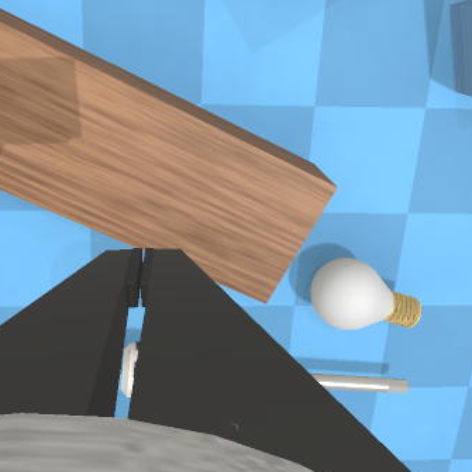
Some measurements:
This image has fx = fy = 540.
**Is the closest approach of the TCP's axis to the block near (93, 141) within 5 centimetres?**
yes

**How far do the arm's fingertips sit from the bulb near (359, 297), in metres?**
0.128 metres

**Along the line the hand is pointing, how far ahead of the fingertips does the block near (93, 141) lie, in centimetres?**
7.5 centimetres

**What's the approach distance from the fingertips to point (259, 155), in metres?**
0.077 metres

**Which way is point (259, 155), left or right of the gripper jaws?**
right

